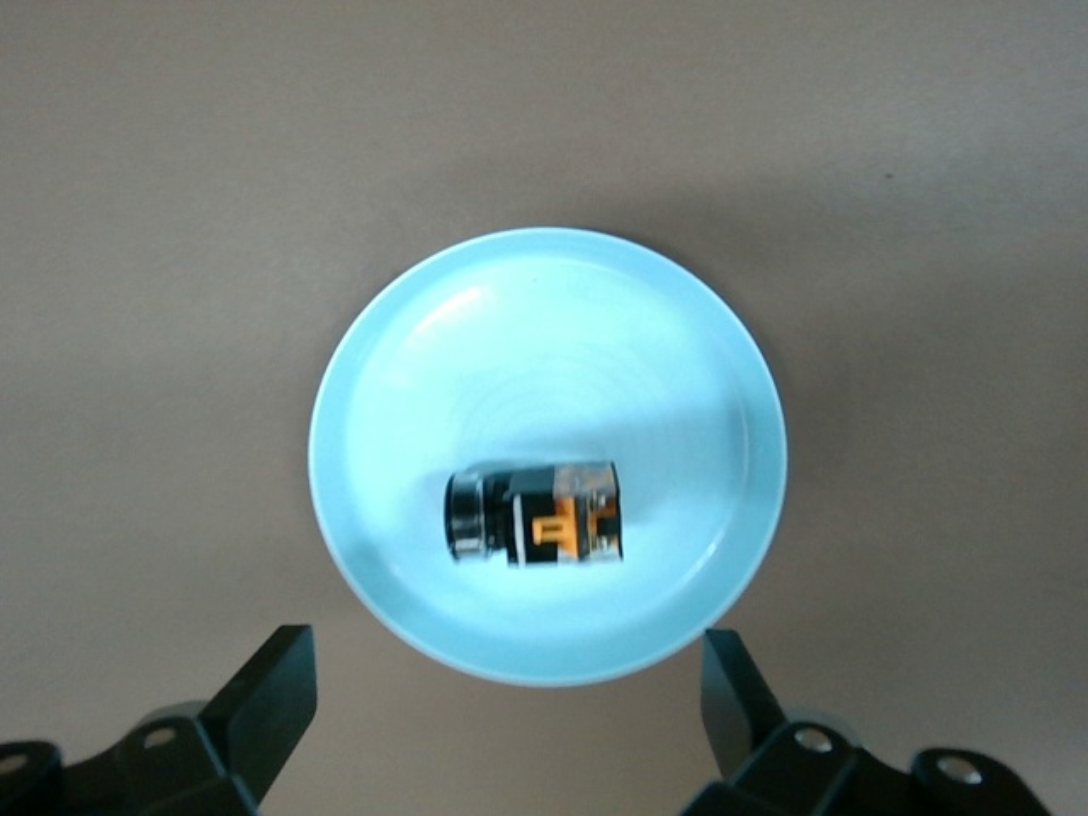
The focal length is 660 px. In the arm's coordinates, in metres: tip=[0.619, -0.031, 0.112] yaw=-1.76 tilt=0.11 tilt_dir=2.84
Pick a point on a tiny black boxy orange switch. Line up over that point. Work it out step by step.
Tiny black boxy orange switch: at (534, 515)
Where the gripper would land: (523, 544)
Gap right in the picture ≈ 0.004 m
Gap up in the picture ≈ 0.010 m
Picture right, in the arm's axes = (cos(yaw), sin(yaw)) = (cos(-1.76), sin(-1.76)) = (-0.188, -0.982)
Picture up, in the arm's axes = (-sin(yaw), cos(yaw)) = (0.982, -0.188)
Move = gap right · picture right + gap up · picture up = 0.004 · (-0.188, -0.982) + 0.010 · (0.982, -0.188) = (0.009, -0.006) m
Target = tip + move = (0.619, -0.031) + (0.009, -0.006) = (0.628, -0.037) m
Distance to move = √(0.009² + (-0.006)²) = 0.011 m
Already lined up (within 0.02 m)? 0.011 < 0.02, so yes
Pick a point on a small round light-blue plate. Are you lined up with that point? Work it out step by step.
Small round light-blue plate: at (561, 325)
Where the gripper would land: (523, 544)
Gap right in the picture ≈ 0.016 m
Gap up in the picture ≈ 0.076 m
Picture right, in the arm's axes = (cos(yaw), sin(yaw)) = (cos(-1.76), sin(-1.76)) = (-0.188, -0.982)
Picture up, in the arm's axes = (-sin(yaw), cos(yaw)) = (0.982, -0.188)
Move = gap right · picture right + gap up · picture up = 0.016 · (-0.188, -0.982) + 0.076 · (0.982, -0.188) = (0.072, -0.030) m
Target = tip + move = (0.619, -0.031) + (0.072, -0.030) = (0.691, -0.061) m
Distance to move = √(0.072² + (-0.030)²) = 0.078 m
Lined up (within 0.02 m)? 0.078 ≥ 0.02, so no
